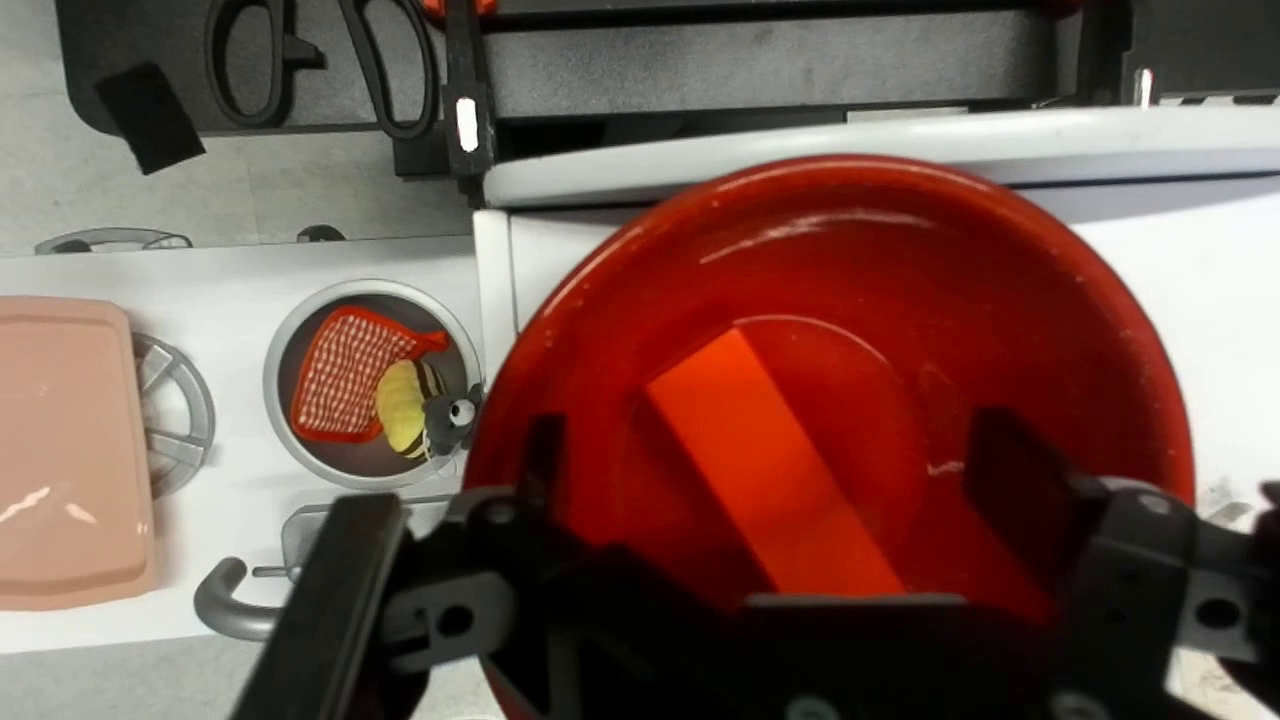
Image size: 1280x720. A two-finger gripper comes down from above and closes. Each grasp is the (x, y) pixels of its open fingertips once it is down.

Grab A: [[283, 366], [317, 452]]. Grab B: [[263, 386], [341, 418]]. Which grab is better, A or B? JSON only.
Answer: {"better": "B", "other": "slips"}

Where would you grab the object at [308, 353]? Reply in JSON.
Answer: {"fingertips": [[262, 396], [347, 381]]}

